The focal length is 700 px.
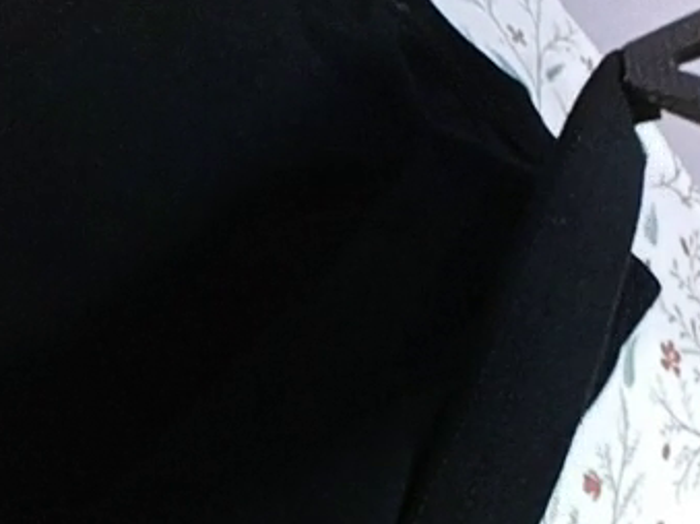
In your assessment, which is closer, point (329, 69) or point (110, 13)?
point (110, 13)

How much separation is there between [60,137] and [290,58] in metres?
0.094

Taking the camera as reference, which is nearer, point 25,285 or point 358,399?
point 25,285

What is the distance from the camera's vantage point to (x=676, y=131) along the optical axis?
42.5 cm

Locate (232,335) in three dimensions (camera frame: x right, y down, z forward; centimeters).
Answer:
(-3.3, 2.0, 19.4)

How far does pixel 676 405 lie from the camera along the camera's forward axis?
1.011 feet

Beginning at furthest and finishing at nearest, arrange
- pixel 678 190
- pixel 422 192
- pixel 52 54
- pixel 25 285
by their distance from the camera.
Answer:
1. pixel 678 190
2. pixel 422 192
3. pixel 52 54
4. pixel 25 285

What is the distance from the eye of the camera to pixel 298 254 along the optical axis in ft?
0.711

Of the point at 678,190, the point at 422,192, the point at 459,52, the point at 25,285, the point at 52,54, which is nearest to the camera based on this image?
the point at 25,285

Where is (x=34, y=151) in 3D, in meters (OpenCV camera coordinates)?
(-0.088, -0.032, 0.183)

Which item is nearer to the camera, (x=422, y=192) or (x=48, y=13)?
(x=48, y=13)

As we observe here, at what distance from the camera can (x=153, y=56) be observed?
218mm

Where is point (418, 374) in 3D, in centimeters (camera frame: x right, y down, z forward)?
(2.2, 3.6, 22.1)

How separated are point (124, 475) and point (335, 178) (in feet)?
0.396

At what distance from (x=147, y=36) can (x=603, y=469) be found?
9.28 inches

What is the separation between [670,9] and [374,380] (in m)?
0.340

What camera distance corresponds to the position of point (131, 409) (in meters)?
0.170

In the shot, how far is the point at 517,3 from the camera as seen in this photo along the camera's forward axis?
1.227 ft

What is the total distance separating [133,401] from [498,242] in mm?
151

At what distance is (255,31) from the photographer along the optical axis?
246 millimetres

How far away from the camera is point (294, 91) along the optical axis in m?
0.243

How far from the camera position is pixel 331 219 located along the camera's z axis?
22.9 centimetres

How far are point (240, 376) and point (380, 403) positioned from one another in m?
0.045
